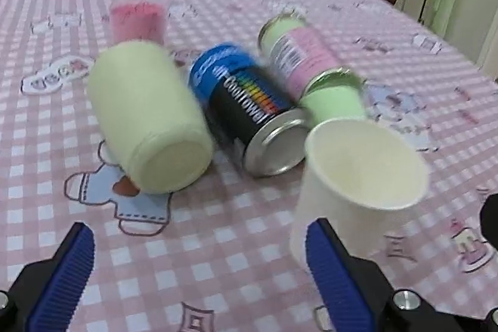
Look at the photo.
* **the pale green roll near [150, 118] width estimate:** 0.070 metres
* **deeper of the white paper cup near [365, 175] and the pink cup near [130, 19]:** the pink cup
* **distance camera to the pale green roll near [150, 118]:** 0.233 metres
